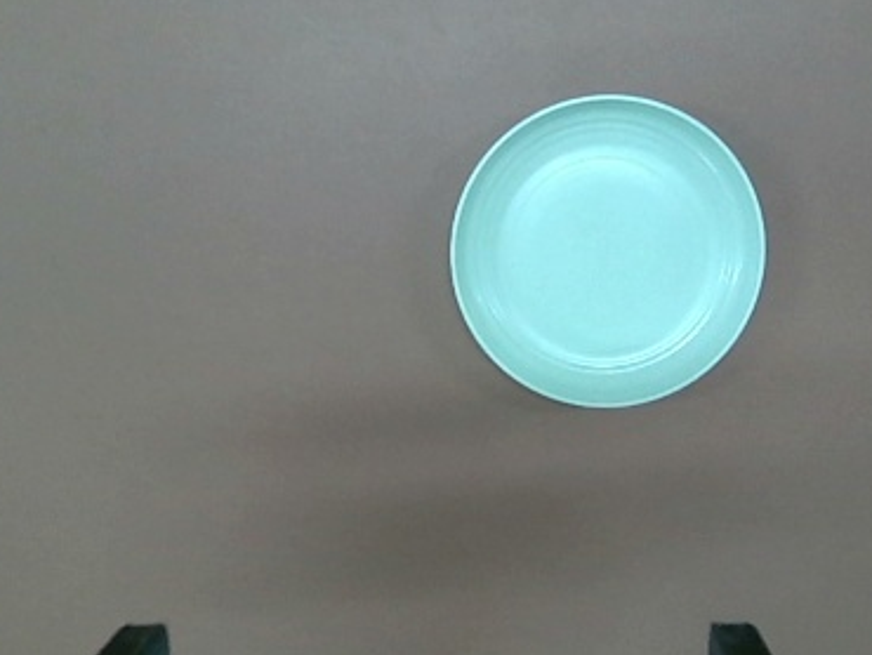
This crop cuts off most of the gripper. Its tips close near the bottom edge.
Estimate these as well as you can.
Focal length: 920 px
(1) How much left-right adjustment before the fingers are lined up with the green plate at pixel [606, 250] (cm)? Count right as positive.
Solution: +7.8
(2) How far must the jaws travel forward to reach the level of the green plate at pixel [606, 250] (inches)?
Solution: 17.0
